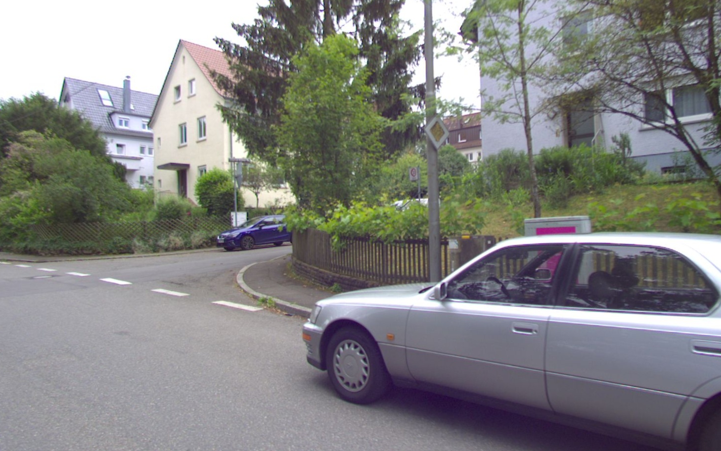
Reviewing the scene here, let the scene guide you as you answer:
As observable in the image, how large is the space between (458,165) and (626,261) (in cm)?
4835

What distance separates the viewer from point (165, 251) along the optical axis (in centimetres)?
2272

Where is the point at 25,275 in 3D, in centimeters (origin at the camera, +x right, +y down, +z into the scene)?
(-982, 144, 1504)

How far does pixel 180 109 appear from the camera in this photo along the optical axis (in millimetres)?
32691

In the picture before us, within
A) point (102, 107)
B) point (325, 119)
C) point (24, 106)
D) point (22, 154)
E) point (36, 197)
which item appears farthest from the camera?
point (102, 107)

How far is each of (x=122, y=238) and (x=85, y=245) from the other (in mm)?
1582

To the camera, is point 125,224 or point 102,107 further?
point 102,107

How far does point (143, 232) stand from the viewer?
74.8 ft

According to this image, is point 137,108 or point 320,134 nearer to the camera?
point 320,134

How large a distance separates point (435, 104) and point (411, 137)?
7946 millimetres

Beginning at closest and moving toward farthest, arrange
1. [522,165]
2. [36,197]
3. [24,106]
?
1. [522,165]
2. [36,197]
3. [24,106]

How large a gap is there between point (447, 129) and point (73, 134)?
107 ft

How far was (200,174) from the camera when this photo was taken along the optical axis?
3141cm

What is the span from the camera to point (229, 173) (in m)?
26.8

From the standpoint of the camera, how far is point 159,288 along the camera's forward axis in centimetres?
1159

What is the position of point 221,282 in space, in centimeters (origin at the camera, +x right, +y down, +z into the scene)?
(-336, 133, 1217)

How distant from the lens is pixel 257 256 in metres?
18.3

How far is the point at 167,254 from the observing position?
853 inches

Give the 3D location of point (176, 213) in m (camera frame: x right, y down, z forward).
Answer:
(-8.78, -0.55, 24.09)

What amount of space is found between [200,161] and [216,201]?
6.73 m

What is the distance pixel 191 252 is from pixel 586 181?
16462 millimetres

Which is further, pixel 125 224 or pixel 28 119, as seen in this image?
pixel 28 119

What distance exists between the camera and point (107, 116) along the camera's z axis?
4774cm
